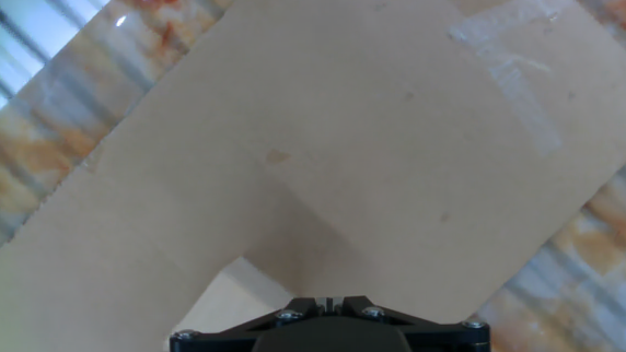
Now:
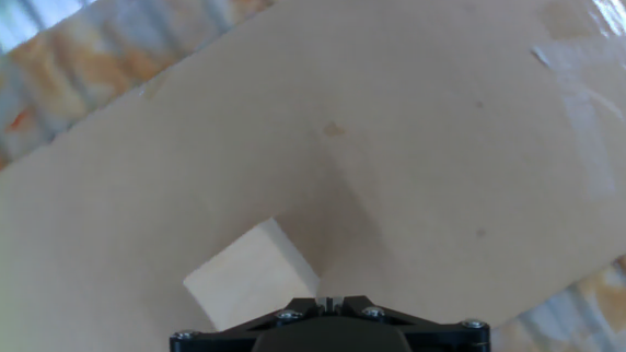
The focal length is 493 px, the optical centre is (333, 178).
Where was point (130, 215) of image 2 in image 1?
[105, 289]
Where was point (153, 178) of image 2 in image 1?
[118, 248]
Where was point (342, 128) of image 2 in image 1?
[286, 151]
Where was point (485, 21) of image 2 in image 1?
[395, 13]
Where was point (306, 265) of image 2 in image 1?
[286, 292]
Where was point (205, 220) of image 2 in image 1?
[178, 274]
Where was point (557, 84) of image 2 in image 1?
[479, 55]
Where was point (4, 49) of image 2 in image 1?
out of view
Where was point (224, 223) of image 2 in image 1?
[197, 272]
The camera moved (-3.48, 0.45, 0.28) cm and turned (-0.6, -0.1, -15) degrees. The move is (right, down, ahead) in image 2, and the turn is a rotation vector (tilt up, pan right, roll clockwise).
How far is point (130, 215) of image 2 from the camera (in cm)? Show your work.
In image 1: (105, 289)
Lens distortion: small
With the camera's turn undone = (105, 289) rotated by (0.6, 0.1, 15) degrees = (86, 221)
Parallax in x = 86 - 130 = -44 px
Pixels from centre = 86 - 333 = -247 px
Depth = (focal length * move right - pixels from centre * move ahead) / parallax = (493 * (-3.48) - (-247) * 0.28) / (-44) = (-1715.64 - (-69.16)) / (-44) = -1646.48 / (-44) = 37.4 cm
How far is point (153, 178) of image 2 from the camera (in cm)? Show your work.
In image 1: (118, 248)
Lens distortion: small
With the camera's turn undone = (118, 248) rotated by (0.6, 0.1, 15) degrees = (109, 185)
Parallax in x = 109 - 153 = -44 px
Pixels from centre = 109 - 333 = -224 px
Depth = (focal length * move right - pixels from centre * move ahead) / parallax = (493 * (-3.48) - (-224) * 0.28) / (-44) = (-1715.64 - (-62.72)) / (-44) = -1652.92 / (-44) = 37.6 cm
